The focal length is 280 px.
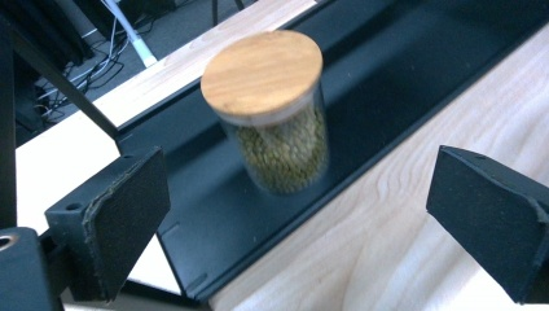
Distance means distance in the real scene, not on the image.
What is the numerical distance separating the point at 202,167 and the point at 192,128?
0.057 metres

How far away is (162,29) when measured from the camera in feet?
6.577

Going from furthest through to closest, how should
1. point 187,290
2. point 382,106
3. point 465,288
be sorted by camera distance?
point 382,106
point 187,290
point 465,288

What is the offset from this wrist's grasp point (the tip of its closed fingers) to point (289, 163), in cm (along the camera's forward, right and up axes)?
(9.5, 0.1, -0.4)

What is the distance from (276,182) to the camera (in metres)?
0.221

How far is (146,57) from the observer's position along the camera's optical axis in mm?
1802

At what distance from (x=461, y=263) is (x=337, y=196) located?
0.298 feet

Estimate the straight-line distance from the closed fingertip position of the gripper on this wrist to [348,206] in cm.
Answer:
12.0

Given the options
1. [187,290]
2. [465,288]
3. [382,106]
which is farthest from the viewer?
[382,106]

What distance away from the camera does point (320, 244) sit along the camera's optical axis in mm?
202

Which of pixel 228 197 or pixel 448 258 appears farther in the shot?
pixel 228 197

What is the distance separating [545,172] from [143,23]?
2.471 meters

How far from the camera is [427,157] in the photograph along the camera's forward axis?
224 mm

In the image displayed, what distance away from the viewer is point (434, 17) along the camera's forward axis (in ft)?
1.047

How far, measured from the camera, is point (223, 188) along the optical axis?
0.250 metres

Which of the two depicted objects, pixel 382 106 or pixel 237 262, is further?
pixel 382 106

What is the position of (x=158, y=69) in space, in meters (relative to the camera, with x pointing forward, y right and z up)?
(0.386, -0.160, 0.119)

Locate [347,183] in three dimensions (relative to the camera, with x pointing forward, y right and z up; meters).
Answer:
(0.226, 0.059, -0.022)

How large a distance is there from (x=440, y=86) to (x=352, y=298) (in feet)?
0.674

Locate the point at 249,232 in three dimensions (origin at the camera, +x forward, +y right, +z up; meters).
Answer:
(0.222, -0.020, -0.060)

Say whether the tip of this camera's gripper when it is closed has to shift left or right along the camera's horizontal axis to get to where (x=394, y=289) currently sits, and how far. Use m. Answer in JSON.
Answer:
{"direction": "right", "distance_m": 0.065}

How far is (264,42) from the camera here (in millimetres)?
195

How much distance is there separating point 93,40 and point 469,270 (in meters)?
2.578

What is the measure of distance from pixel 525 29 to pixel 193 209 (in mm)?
363

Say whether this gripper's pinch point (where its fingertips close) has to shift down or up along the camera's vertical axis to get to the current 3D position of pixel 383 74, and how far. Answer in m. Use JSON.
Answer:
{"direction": "up", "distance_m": 0.085}

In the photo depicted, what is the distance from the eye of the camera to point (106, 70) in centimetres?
186.9

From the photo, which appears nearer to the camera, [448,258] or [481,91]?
[448,258]
